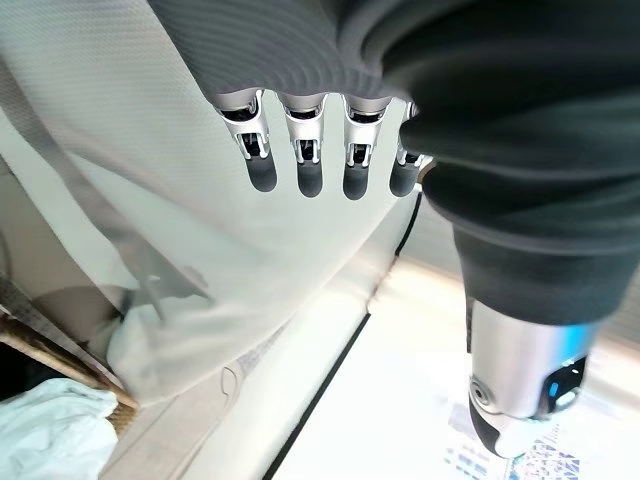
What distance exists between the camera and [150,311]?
0.397m

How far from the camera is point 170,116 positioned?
0.754ft

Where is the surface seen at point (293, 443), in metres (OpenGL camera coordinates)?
(-0.224, -1.141, -1.939)

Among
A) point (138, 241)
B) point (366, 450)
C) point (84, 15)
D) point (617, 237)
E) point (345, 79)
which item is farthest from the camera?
point (366, 450)

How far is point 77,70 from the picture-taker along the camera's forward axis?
0.664 ft

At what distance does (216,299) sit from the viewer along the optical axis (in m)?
0.370

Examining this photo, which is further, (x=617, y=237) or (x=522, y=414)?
(x=522, y=414)

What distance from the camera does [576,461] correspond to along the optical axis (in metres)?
1.782

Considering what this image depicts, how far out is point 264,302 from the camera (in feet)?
1.330

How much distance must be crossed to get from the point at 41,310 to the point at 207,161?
276 millimetres

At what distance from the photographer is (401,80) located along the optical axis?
6.1cm

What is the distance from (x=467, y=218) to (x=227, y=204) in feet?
0.864

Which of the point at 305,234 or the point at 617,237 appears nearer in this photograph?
the point at 617,237

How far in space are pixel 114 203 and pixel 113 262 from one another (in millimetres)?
98

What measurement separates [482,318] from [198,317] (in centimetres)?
37.4

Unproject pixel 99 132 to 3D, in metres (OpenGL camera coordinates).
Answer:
(-0.173, 0.096, -0.234)

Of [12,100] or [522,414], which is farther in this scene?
[12,100]

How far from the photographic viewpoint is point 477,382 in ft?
0.291

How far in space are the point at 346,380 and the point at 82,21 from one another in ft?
7.338

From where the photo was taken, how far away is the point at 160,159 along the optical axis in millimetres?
252

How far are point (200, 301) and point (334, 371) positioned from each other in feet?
6.541

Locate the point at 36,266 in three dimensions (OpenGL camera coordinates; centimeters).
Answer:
(-29.6, -0.7, -31.2)

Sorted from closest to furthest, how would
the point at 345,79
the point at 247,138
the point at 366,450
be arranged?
the point at 345,79 → the point at 247,138 → the point at 366,450
